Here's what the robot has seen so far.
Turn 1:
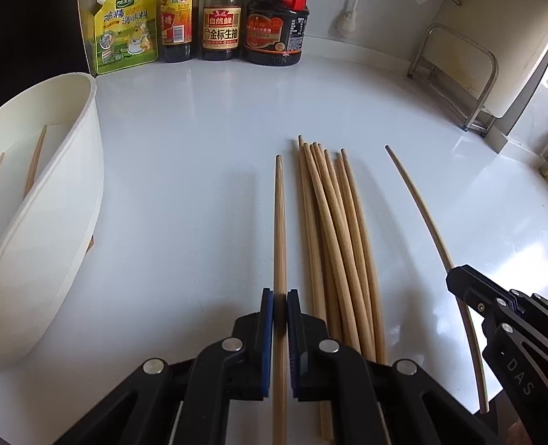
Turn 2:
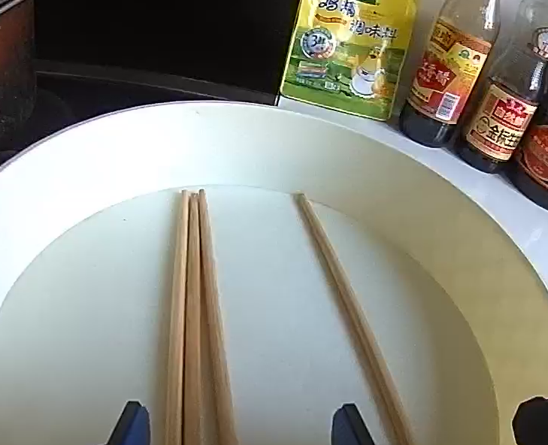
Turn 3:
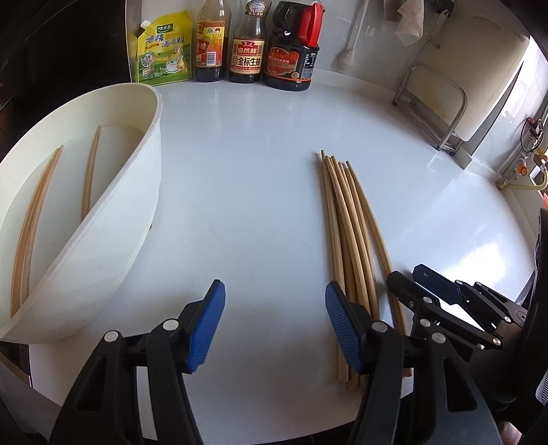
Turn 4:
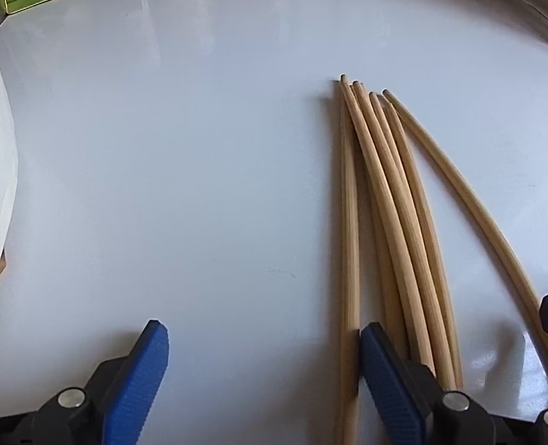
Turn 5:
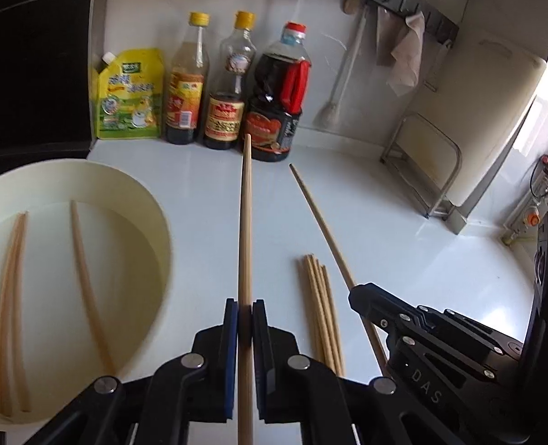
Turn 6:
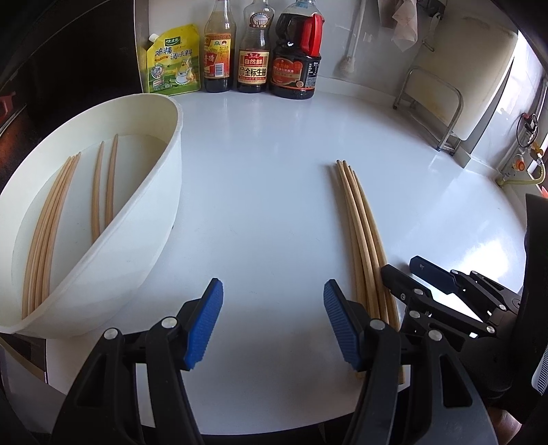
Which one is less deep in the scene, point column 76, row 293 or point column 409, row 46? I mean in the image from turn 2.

Should be point column 76, row 293.

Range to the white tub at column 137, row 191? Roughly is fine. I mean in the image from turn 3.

10 centimeters or so.

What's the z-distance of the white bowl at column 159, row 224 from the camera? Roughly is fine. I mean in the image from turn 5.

24 centimeters, roughly.

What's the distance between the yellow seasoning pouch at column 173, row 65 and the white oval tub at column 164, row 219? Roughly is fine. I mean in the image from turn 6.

About 42 centimeters apart.

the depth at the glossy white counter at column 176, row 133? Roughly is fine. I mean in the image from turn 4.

18 centimeters or so.

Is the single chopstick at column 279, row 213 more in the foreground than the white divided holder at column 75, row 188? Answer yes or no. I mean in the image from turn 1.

No

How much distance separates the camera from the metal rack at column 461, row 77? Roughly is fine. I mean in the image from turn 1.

Approximately 32 centimeters.

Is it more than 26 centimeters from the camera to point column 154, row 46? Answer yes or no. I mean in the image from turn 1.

Yes

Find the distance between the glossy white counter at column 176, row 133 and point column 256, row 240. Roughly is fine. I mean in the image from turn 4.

Somewhere around 8 centimeters.

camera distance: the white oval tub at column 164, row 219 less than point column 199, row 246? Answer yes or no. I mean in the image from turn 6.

Yes

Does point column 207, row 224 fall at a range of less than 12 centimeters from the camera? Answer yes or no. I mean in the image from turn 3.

No

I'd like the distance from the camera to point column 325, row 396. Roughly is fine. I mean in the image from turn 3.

It's roughly 11 centimeters from the lens.

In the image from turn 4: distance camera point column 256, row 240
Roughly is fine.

Its depth is about 15 centimeters.

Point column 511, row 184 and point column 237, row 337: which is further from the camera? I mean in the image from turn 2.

Point column 511, row 184 is further.

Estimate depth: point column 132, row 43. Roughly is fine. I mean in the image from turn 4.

Depth: 24 centimeters.

